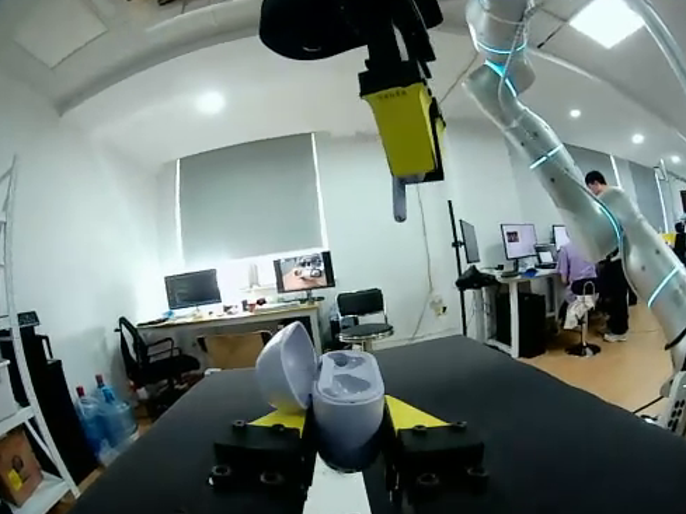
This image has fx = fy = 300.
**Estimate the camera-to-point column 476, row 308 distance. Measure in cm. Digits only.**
272

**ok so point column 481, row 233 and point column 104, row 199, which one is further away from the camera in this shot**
point column 481, row 233

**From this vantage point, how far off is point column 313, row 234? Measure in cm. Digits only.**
284

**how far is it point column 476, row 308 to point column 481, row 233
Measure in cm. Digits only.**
79

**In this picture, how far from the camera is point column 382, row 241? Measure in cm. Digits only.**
285

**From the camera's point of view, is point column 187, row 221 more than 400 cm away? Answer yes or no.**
No

